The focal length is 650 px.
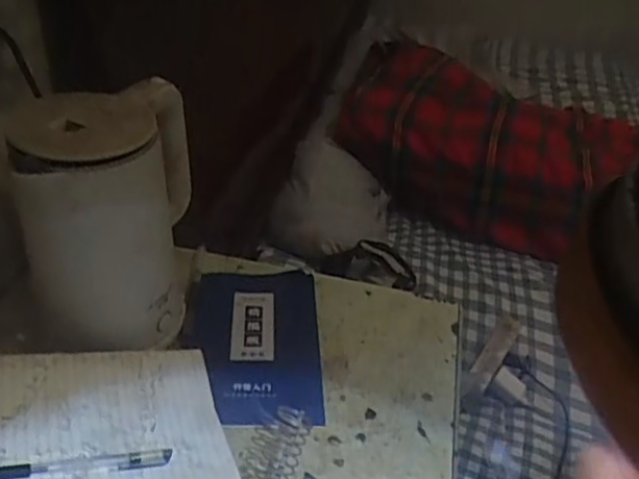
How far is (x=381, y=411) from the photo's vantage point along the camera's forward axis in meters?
0.622

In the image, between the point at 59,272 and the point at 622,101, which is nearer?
the point at 59,272

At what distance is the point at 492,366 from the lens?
1.048 metres

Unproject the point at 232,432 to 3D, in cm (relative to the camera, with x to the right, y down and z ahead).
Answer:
(-7.8, 17.5, 58.9)

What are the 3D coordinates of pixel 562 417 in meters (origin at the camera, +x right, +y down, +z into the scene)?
(0.387, 0.283, 1.050)

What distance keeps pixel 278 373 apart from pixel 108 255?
205 millimetres

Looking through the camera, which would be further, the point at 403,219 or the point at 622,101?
the point at 622,101

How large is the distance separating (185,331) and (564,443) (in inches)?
26.04

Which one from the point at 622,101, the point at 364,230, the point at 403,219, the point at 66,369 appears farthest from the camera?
the point at 622,101

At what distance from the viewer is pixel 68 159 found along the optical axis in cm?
51.7

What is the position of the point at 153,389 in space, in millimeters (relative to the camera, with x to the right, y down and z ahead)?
(-152, 138, 595)

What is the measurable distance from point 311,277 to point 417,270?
56.7cm

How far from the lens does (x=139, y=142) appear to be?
546 mm

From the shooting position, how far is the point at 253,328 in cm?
69.3

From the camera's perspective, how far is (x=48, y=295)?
2.039 feet

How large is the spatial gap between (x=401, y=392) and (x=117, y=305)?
0.946 feet

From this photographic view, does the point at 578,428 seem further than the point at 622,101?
No

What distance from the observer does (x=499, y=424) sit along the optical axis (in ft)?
3.351

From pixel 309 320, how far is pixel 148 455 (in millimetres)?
238

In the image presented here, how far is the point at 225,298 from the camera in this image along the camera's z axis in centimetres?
72.4

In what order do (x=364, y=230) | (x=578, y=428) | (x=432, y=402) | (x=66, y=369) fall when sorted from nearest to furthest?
(x=66, y=369), (x=432, y=402), (x=578, y=428), (x=364, y=230)

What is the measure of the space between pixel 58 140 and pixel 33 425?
23.5 cm

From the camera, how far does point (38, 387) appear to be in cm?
55.5
